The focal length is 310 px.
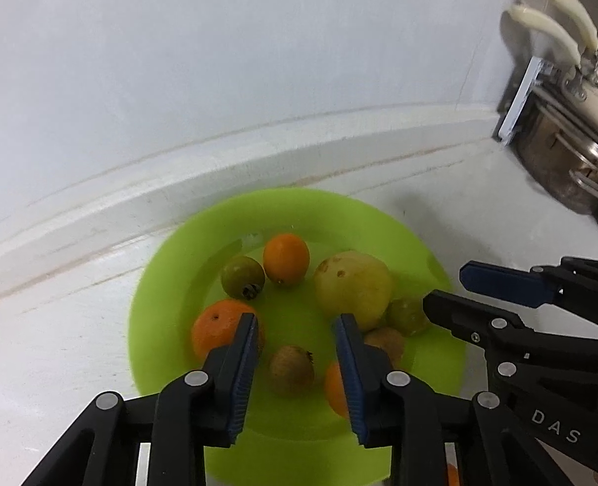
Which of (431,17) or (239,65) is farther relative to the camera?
(431,17)

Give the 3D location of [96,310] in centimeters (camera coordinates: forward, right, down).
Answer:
(18.8, -15.2, 5.0)

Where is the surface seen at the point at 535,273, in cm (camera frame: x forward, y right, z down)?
(12.6, 12.6, 1.6)

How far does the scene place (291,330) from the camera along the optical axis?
0.193m

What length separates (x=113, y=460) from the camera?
0.041 meters

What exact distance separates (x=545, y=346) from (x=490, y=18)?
375mm

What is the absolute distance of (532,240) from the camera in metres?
0.277

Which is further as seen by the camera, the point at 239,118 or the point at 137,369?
the point at 239,118

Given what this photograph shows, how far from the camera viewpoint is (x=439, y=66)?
10.69 inches

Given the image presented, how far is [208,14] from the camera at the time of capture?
0.479 ft

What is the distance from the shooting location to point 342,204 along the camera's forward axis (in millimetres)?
246

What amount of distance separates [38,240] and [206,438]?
0.222 m

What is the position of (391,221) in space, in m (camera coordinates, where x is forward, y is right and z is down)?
(0.238, 0.075, -0.018)

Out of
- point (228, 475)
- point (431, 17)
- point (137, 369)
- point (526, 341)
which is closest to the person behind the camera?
point (526, 341)

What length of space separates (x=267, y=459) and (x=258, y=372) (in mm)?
55

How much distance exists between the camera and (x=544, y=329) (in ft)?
0.677

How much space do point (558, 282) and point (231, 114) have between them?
242 millimetres

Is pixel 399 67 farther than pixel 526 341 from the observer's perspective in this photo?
Yes

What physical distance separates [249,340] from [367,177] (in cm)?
25.1

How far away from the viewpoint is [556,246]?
27.7 centimetres

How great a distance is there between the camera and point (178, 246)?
8.08 inches

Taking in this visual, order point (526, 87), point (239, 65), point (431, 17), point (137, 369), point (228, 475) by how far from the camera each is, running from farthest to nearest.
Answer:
1. point (526, 87)
2. point (431, 17)
3. point (239, 65)
4. point (137, 369)
5. point (228, 475)

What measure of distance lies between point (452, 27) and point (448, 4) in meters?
0.030
